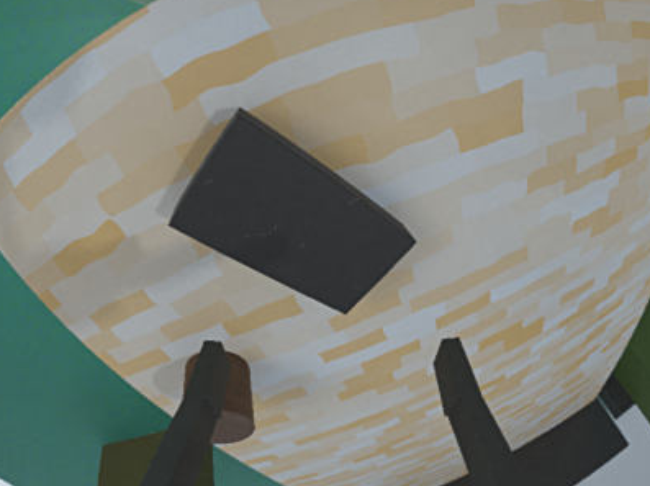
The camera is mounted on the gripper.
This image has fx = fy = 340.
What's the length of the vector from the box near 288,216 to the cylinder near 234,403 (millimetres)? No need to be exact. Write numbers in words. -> one hundred fifty-five millimetres
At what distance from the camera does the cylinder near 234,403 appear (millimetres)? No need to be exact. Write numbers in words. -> two hundred forty-two millimetres
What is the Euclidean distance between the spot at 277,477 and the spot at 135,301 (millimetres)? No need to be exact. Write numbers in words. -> four hundred nine millimetres
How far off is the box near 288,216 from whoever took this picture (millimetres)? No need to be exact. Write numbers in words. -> one hundred ninety-eight millimetres
